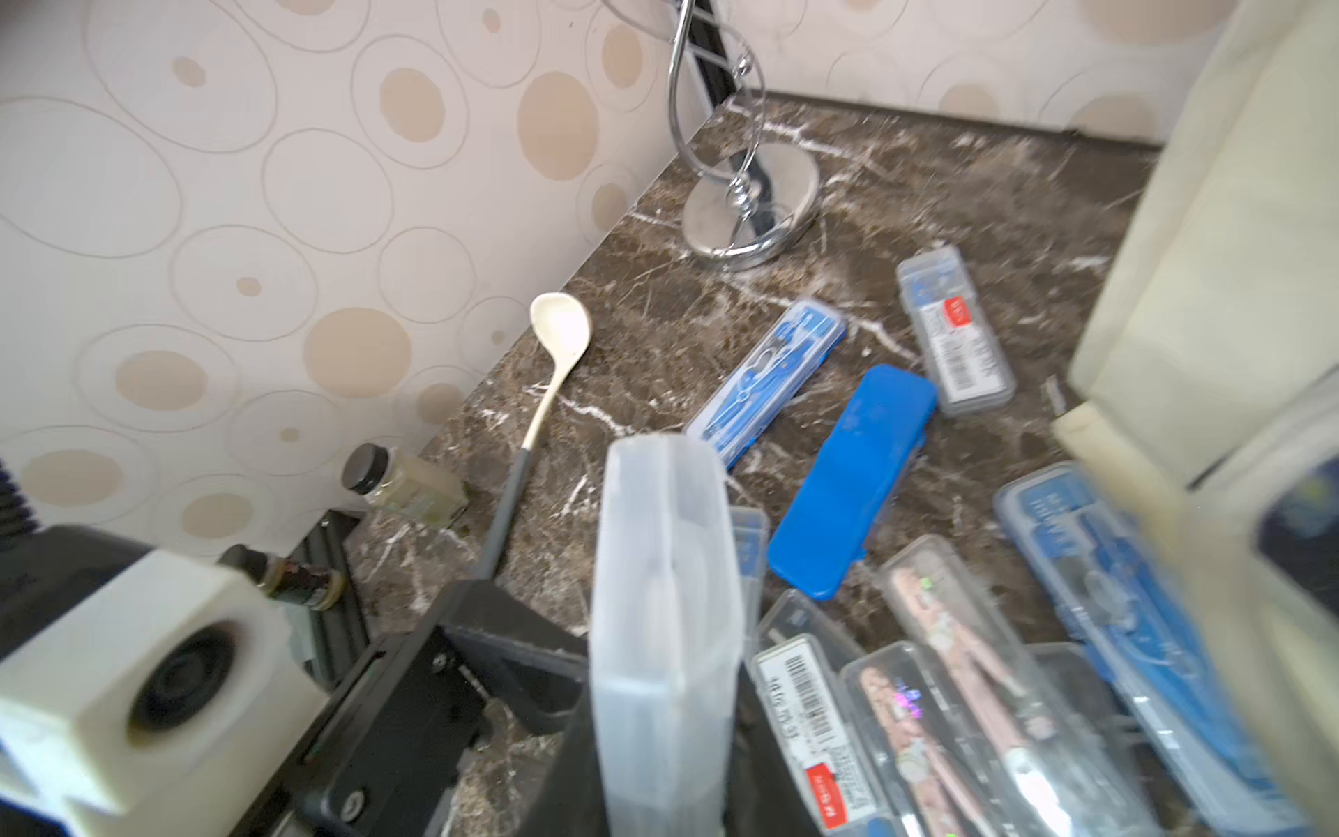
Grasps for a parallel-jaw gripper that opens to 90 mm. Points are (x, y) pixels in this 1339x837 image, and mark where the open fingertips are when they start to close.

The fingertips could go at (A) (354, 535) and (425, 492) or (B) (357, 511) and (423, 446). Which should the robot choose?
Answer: B

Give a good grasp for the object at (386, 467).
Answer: [[370, 515], [409, 441]]

